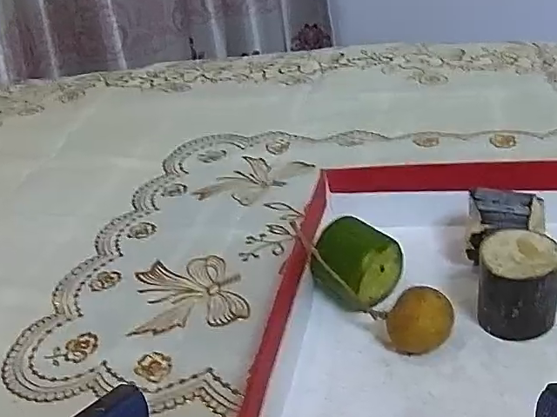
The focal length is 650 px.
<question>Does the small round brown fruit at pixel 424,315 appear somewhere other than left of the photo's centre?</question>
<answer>Yes</answer>
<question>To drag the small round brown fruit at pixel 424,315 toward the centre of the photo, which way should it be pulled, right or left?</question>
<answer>Left</answer>
